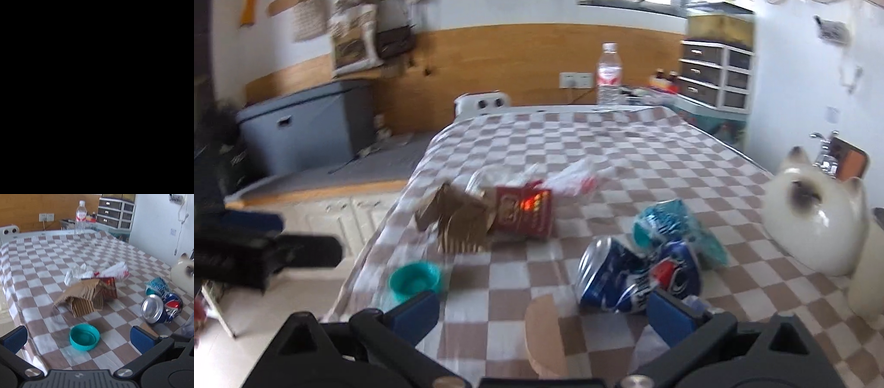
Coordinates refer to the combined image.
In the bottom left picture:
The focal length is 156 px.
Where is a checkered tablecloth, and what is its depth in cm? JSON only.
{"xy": [47, 255], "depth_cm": 58.1}
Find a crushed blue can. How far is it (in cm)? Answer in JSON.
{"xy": [161, 307], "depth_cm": 27.9}
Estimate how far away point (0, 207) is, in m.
1.189
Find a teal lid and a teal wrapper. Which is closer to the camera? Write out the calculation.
Teal lid: pixel (84, 337), depth: about 26.2 cm
Teal wrapper: pixel (157, 285), depth: about 37.0 cm
Compare the depths: 26.2 < 37.0
Closer to the camera: teal lid
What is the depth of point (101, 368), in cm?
21.3
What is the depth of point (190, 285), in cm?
43.3
